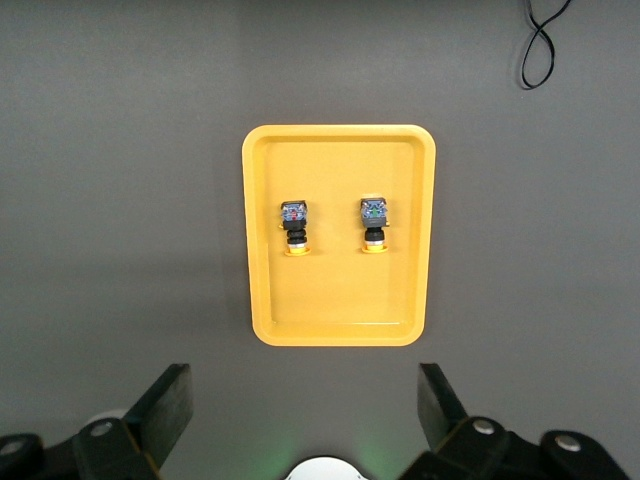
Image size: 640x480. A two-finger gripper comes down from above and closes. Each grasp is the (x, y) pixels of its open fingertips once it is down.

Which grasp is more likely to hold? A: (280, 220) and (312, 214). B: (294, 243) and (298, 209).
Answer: A

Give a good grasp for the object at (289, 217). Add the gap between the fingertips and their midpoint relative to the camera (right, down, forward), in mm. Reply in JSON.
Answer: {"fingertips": [[279, 227], [313, 225]], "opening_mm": 51, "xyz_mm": [-39, -22, 576]}

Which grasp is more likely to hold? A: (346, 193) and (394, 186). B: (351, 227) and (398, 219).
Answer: B

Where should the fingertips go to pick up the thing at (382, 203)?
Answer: [[355, 224], [393, 222]]

